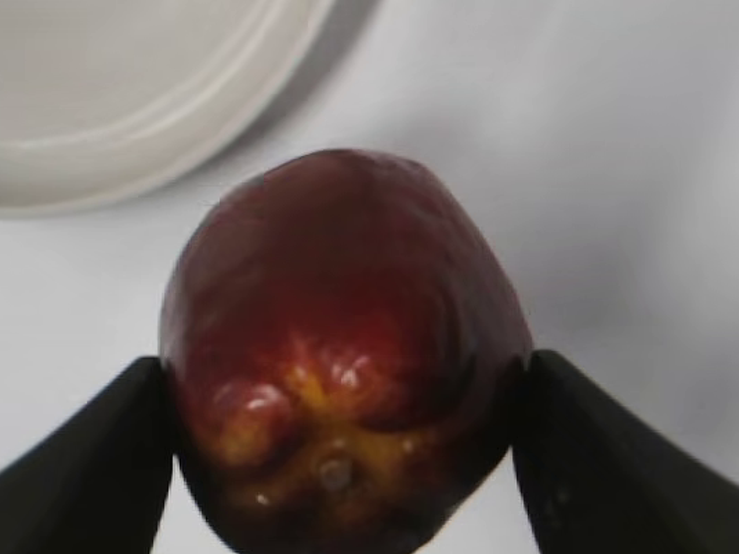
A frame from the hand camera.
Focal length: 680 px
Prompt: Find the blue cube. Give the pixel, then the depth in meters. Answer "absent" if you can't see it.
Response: absent

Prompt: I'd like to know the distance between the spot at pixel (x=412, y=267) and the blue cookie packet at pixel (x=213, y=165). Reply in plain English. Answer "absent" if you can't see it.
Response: absent

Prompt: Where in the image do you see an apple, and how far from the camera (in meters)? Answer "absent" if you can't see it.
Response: (x=346, y=322), 0.089 m

